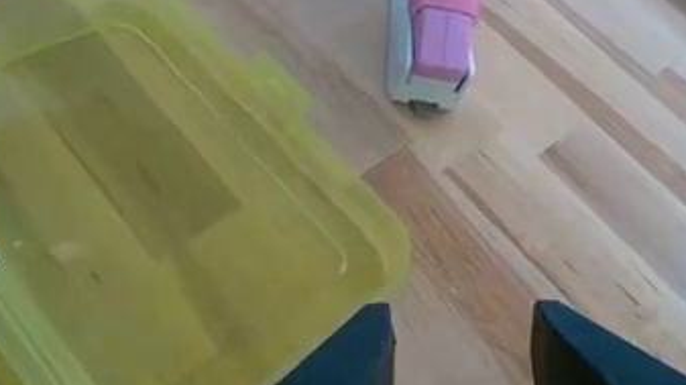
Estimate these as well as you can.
Question: At what distance from the camera does pixel 11,257 appear (cm)? Roughly is fine. Say it as you would aloud.
Answer: Twenty-eight centimetres.

Question: Camera-to-pixel 74,308 range (cm)? Roughly is fine. Say it as you would aloud.
Answer: Twenty-seven centimetres.

Question: How far is pixel 577,17 from where the picture was taken (cm)? Roughly is fine. Say it as you would aloud.
Answer: Thirty-nine centimetres.

Question: Let me know how far beyond pixel 106,251 pixel 625,178 sits along the viewing direction. Report lengths in cm. Roughly is fine. Say it as you would aloud.
Answer: Five centimetres.

